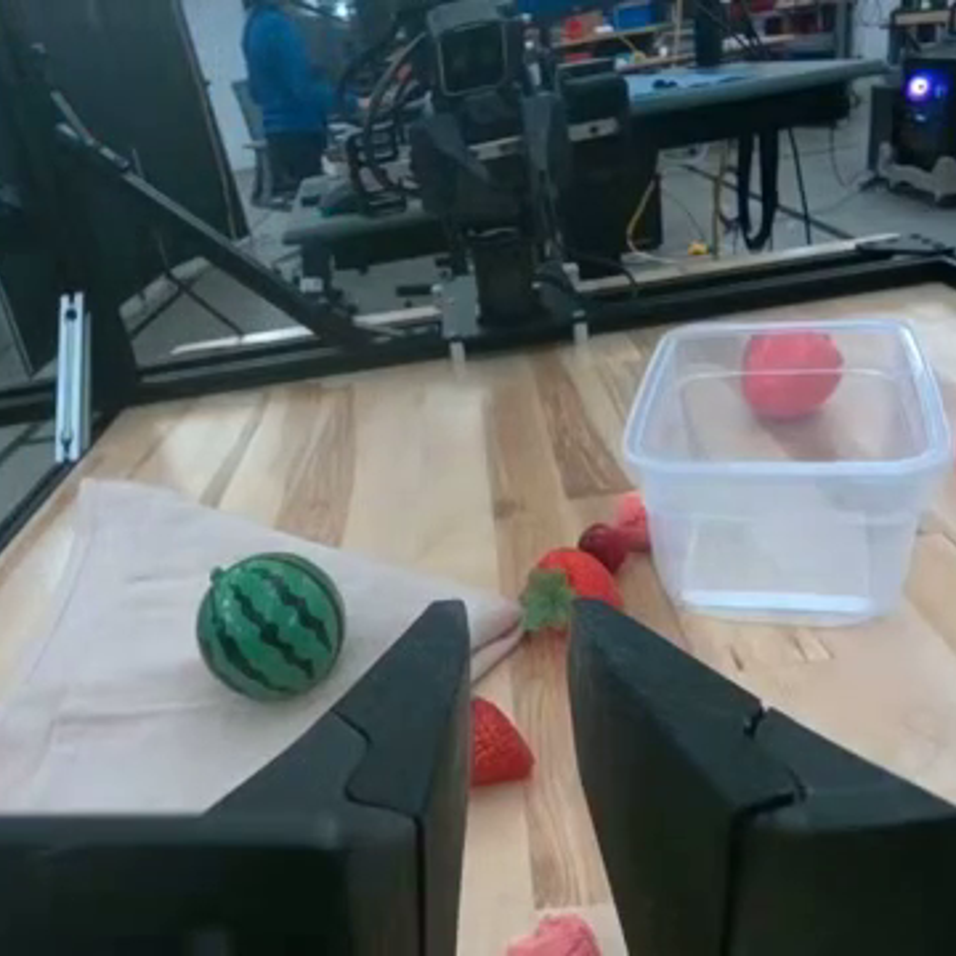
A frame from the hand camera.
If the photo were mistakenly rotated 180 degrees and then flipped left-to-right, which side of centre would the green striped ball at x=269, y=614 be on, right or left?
left
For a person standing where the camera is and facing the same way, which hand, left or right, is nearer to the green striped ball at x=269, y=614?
left
